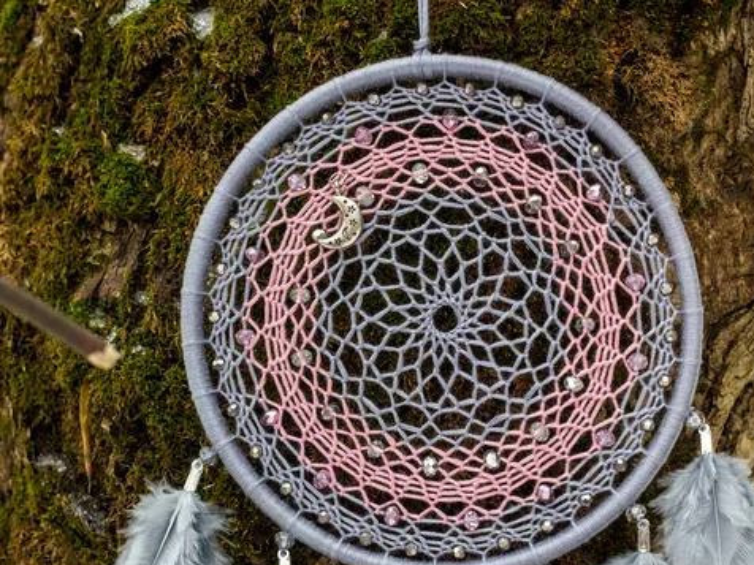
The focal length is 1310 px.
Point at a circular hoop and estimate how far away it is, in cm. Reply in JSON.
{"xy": [235, 192], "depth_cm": 49.7}
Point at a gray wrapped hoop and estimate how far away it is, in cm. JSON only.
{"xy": [320, 364], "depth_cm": 50.3}
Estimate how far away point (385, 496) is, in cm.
50.6
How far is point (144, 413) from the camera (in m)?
0.515
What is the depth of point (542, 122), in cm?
49.6
